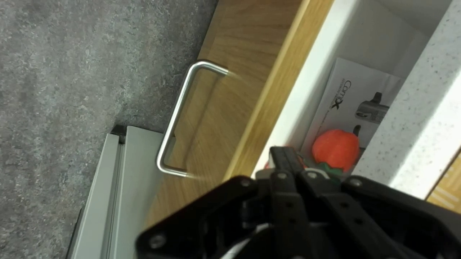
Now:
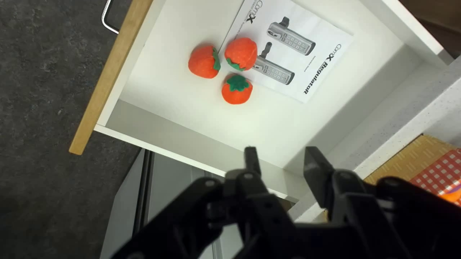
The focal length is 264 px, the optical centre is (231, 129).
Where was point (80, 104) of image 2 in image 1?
out of view
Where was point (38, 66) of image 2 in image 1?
out of view
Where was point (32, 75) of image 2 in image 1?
out of view
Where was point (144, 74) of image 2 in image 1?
out of view
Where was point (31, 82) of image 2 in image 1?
out of view
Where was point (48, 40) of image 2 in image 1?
out of view
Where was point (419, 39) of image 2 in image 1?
out of view
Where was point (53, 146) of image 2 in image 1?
out of view
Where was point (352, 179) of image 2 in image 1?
on the gripper
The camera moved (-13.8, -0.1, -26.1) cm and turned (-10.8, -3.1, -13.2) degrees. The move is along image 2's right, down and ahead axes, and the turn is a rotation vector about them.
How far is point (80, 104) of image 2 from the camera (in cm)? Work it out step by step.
Match in image 1: out of view, so can't triangulate
Depth by eye: about 124.2 cm
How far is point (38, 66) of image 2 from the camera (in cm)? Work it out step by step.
Match in image 1: out of view, so can't triangulate
Depth by eye: about 112.6 cm
